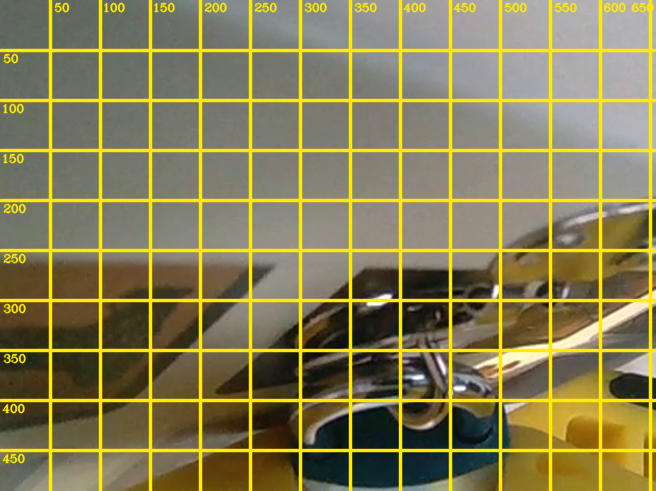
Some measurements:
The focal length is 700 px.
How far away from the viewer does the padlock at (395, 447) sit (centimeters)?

7.9

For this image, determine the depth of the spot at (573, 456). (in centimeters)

8.1

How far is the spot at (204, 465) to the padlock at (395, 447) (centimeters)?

2.2

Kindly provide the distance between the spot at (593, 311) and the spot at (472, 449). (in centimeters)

2.9

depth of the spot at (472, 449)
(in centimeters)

7.9

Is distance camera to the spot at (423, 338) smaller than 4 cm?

nope

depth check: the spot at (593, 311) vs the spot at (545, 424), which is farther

spot at (545, 424)

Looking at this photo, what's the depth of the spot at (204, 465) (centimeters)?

8.2

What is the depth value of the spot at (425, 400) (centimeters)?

7.4

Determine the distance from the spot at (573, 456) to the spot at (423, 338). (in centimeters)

2.6

